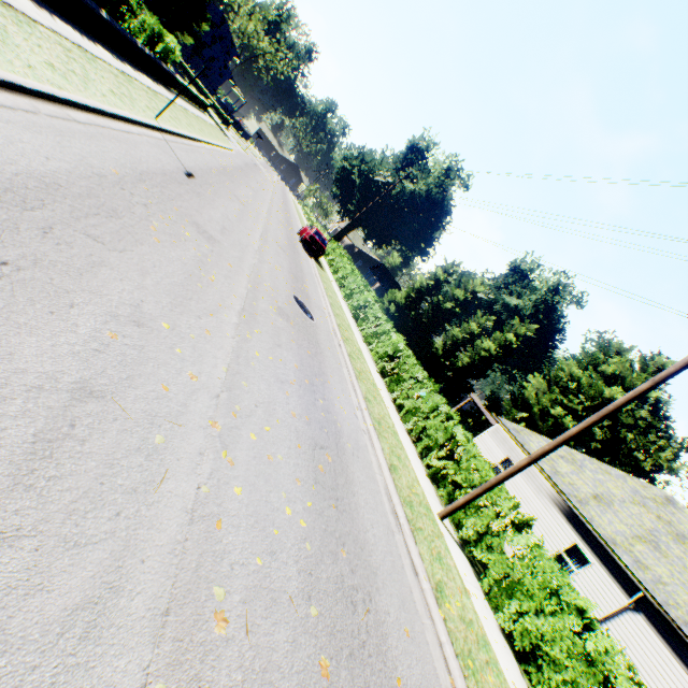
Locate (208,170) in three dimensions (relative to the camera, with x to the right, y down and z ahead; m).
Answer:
(-5.26, -6.72, 13.31)

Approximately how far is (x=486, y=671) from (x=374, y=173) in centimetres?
5298

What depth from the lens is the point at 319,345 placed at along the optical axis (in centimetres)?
1023

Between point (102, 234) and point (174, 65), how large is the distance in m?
43.8

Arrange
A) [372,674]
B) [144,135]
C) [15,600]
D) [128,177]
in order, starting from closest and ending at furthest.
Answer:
[15,600] → [372,674] → [128,177] → [144,135]

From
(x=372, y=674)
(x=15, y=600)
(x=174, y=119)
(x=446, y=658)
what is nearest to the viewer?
(x=15, y=600)

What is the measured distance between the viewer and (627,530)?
1485cm

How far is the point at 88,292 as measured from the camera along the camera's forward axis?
3.49 meters

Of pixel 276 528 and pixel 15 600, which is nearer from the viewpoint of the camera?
pixel 15 600

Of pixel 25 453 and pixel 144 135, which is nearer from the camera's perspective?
pixel 25 453

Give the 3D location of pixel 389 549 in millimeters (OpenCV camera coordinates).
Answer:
(725, 3268, 5461)

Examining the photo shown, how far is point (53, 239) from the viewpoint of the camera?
11.7ft

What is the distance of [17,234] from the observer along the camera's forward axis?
3.20 meters

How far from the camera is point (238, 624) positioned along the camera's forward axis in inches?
101

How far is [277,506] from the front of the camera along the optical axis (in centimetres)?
381

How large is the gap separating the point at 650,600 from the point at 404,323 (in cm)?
3326

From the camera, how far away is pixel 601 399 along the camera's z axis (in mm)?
41750

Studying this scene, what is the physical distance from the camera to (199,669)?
2154mm

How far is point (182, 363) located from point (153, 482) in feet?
5.28

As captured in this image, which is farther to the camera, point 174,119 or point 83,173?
point 174,119

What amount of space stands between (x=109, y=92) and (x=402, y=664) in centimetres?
1244

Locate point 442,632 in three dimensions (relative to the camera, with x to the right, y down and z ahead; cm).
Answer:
(141, 415, 495)

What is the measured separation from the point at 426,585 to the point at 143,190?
335 inches
